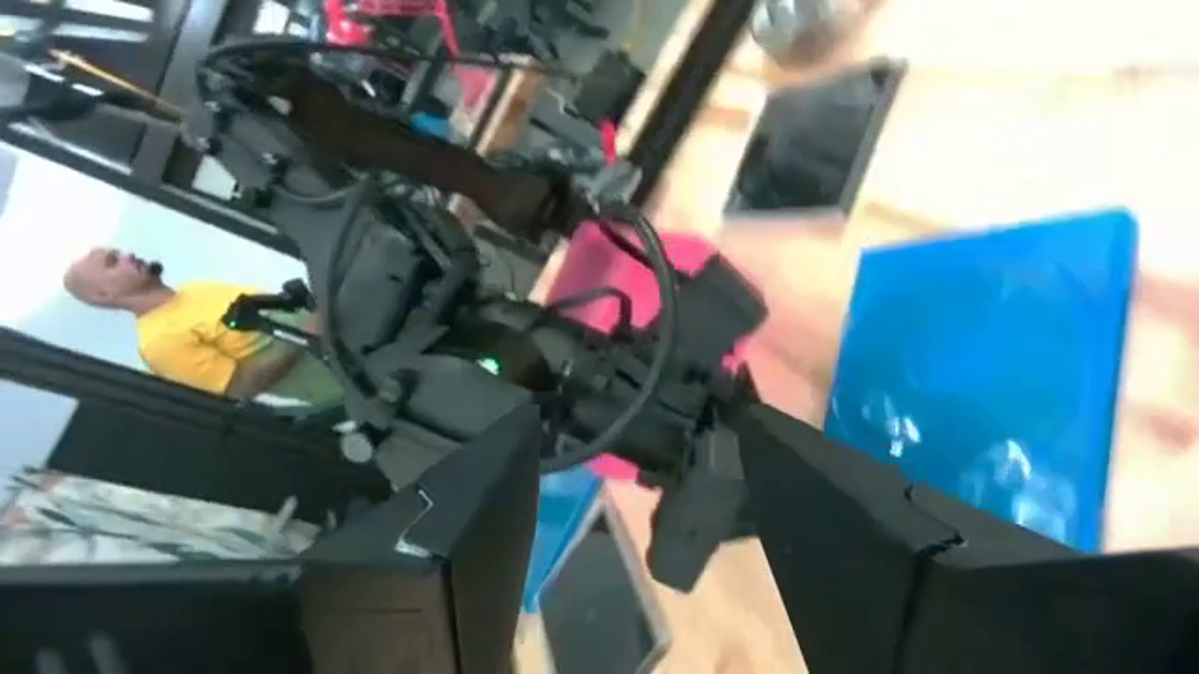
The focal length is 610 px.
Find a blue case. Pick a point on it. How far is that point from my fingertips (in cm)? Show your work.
Where the fingertips would meet: pixel (655, 436), depth ≈ 10.9 cm
Blue case: pixel (976, 382), depth ≈ 29.6 cm
Forward = object depth - fingertip depth = 29.6 - 10.9 = 18.7 cm
Right of the fingertips ≈ 17.6 cm
Down from the fingertips ≈ 0.6 cm
Distance = sqrt(forward^2 + right^2 + down^2) = sqrt(18.7^2 + 17.6^2 + 0.6^2) = 25.7 cm
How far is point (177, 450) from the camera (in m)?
2.903
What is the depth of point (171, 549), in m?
2.634
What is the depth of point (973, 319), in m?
0.307
